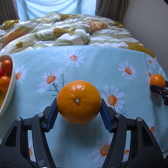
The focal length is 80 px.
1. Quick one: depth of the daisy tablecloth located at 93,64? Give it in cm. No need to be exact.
Approx. 18 cm
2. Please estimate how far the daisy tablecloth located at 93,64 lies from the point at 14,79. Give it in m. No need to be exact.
Approx. 0.18 m
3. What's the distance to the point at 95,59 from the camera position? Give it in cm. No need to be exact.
Approx. 19 cm
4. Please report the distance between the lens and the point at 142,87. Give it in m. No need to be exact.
Approx. 0.17 m
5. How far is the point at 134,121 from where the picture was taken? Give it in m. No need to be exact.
Approx. 0.07 m
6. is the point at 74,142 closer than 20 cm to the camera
Yes
